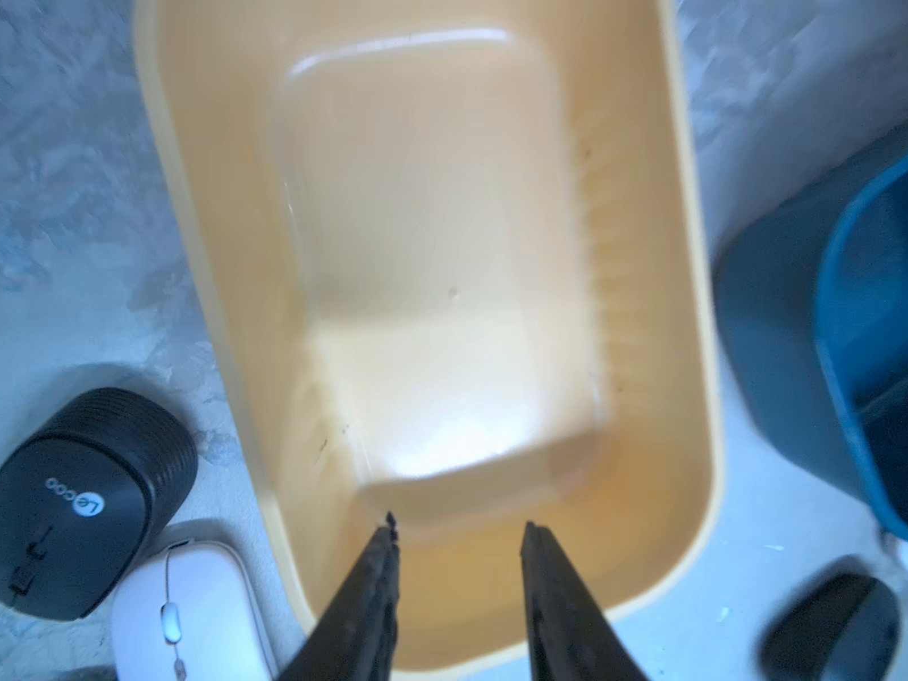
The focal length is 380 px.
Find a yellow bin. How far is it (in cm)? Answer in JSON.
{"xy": [429, 164], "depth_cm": 17.5}
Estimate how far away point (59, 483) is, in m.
0.140
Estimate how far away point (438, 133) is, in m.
0.174
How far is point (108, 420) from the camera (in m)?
0.148
